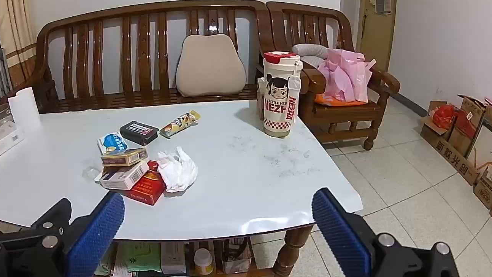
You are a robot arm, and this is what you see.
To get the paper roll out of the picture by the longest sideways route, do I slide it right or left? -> right
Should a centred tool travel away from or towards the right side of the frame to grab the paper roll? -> away from
